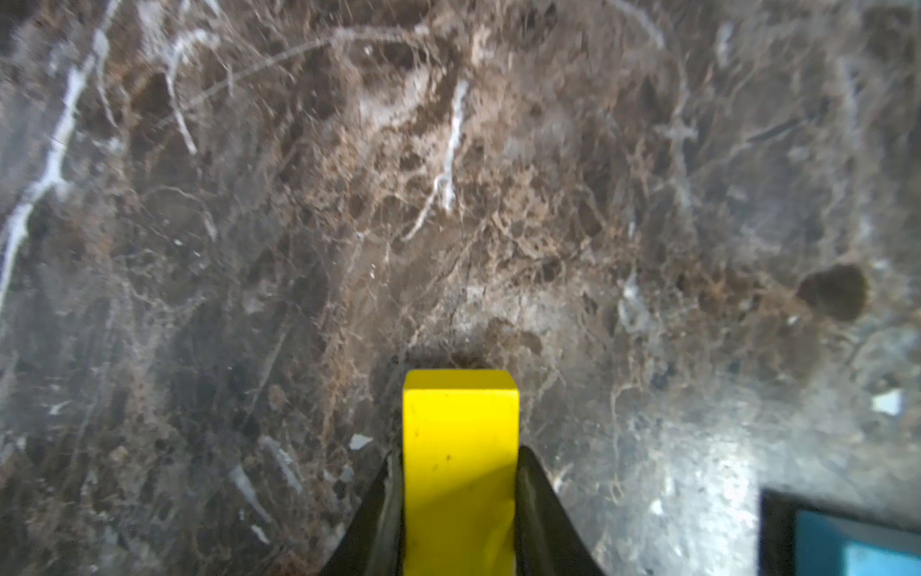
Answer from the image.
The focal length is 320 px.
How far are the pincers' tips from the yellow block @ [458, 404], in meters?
0.025m

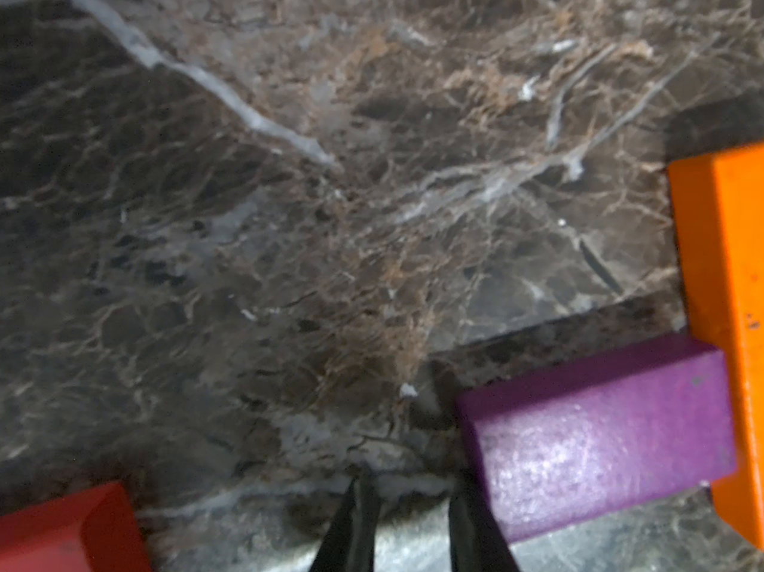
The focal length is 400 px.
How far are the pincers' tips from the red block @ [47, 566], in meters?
0.070m

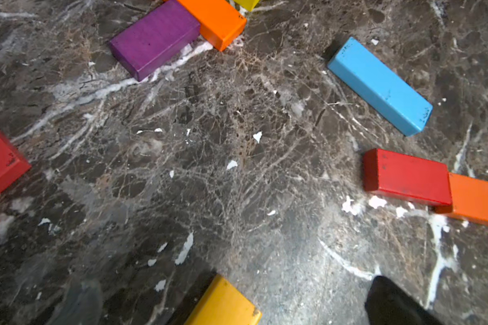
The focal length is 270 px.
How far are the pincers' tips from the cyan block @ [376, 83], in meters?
0.192m

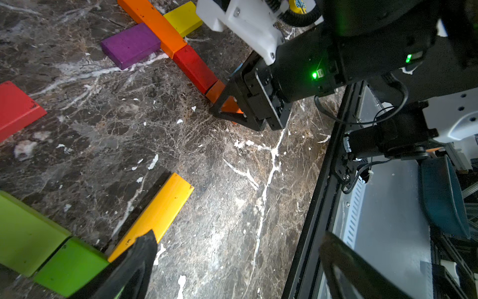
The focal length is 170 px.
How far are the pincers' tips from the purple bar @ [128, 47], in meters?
0.224m

